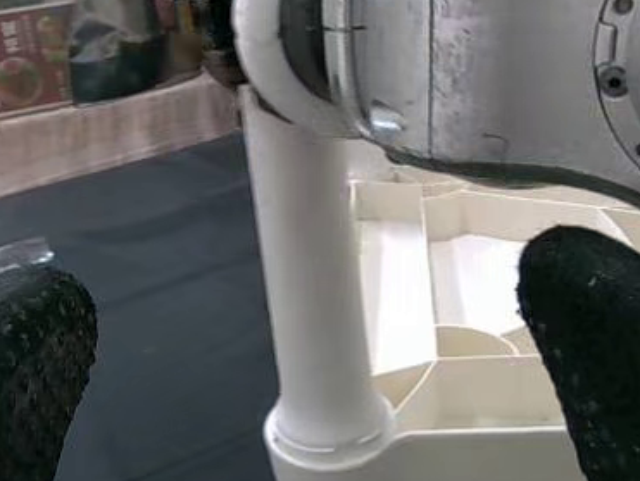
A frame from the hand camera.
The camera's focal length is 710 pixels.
**Does the surface at (64, 392) appear deeper in the image than the leg at (318, 300)?**
no

**the depth at the surface at (411, 383)? Reply in plain English.**
Its depth is about 308 millimeters.

**I'd like to know the distance between the leg at (318, 300) and the surface at (111, 423). Reply in plain English.**
Best guess: 165 millimeters.

**For this image, determine the depth of the surface at (111, 423). Reply in plain English.**
354 millimeters from the camera.

**Which of the surface at (606, 281) and the surface at (540, 83) is at the greater distance from the camera? Reply in plain English.**
The surface at (540, 83).

